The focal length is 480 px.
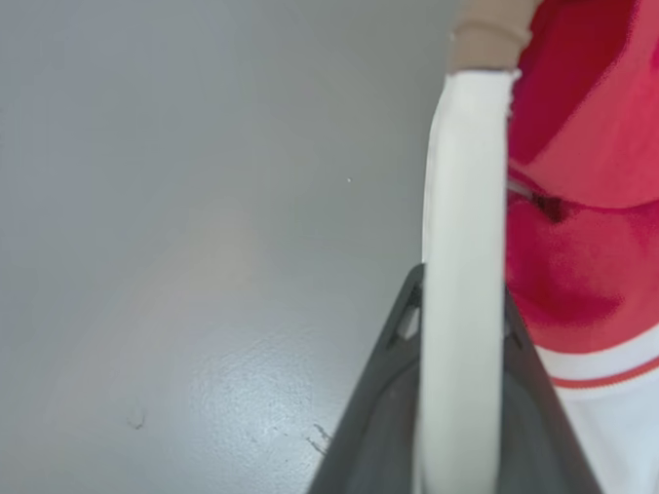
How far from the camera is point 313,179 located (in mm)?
223

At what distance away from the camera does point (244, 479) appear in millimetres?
241

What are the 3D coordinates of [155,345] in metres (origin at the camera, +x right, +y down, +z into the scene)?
(-0.076, 0.044, 0.234)

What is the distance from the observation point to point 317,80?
0.217 metres

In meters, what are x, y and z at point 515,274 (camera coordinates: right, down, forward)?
(0.044, 0.006, 0.107)

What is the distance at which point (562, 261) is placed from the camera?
0.102m

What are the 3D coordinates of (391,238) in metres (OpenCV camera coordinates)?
(0.029, -0.004, 0.227)

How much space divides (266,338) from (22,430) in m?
0.113

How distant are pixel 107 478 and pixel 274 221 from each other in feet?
0.468

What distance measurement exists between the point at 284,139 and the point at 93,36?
0.273ft

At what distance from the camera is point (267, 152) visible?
8.76 inches

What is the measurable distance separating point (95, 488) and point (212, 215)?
139 millimetres

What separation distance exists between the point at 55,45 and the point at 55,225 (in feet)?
0.239

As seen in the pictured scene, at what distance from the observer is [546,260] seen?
0.340 feet

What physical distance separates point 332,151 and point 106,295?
0.117 metres

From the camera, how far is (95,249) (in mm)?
228

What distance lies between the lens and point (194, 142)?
0.729ft

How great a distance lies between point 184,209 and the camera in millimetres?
227
